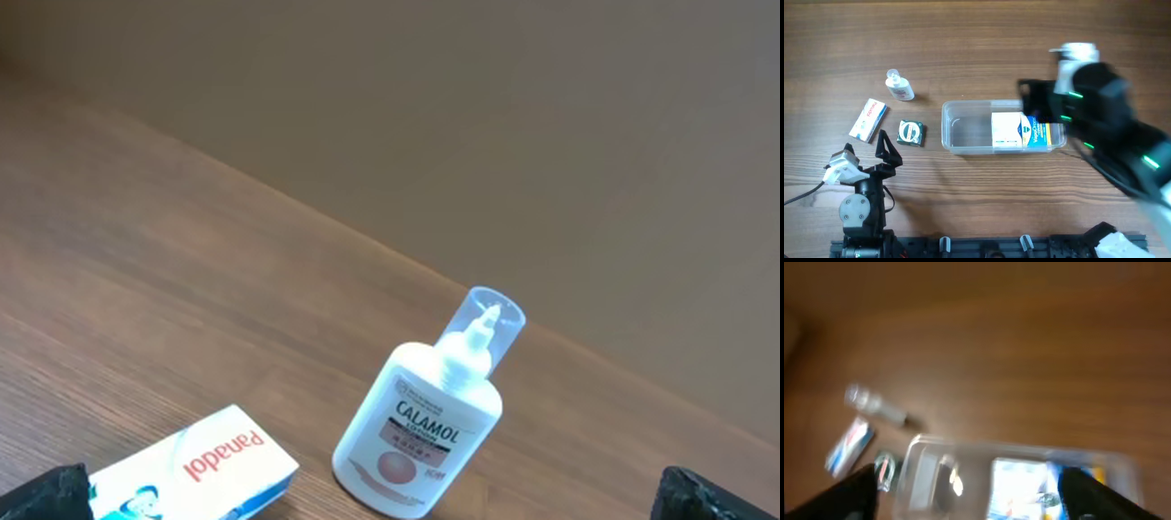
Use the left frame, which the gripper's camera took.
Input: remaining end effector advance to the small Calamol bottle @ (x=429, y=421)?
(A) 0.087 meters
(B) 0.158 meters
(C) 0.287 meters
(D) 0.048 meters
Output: (B)
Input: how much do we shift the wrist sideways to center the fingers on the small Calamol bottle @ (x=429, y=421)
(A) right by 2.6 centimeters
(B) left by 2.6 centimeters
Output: (A)
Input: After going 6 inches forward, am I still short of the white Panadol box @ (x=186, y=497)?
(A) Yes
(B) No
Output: (B)
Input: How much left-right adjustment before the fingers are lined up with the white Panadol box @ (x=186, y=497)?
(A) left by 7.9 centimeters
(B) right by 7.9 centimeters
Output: (A)
